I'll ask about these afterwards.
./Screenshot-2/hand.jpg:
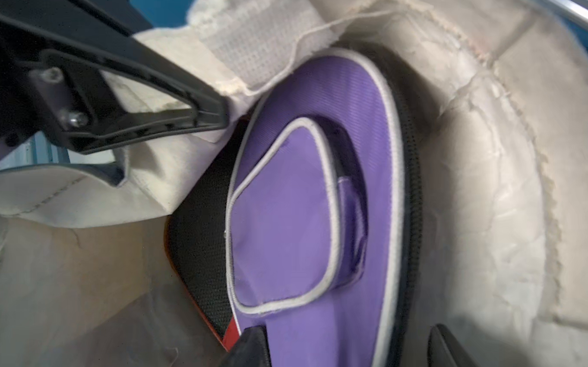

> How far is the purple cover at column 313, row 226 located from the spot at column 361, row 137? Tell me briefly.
45 mm or so.
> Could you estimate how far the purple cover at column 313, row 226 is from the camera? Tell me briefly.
Roughly 133 mm.
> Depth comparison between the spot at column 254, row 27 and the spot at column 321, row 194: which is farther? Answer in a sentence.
I'd go with the spot at column 321, row 194.
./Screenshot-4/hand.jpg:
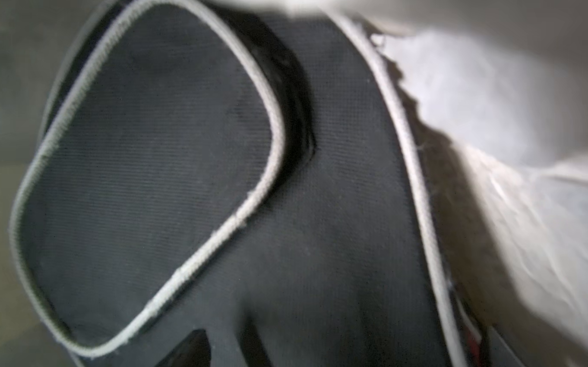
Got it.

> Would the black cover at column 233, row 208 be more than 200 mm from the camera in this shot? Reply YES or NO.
NO.
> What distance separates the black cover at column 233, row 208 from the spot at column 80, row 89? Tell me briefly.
approx 78 mm
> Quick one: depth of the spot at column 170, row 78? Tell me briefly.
108 mm from the camera.
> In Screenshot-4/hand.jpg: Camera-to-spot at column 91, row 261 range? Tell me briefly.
Approximately 134 mm.
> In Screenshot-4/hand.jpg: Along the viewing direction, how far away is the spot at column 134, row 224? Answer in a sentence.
It's about 119 mm away.
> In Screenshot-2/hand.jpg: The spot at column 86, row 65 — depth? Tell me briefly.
130 mm, roughly.
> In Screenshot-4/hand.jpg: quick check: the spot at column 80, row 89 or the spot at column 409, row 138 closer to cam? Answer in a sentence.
The spot at column 409, row 138 is the nearer one.
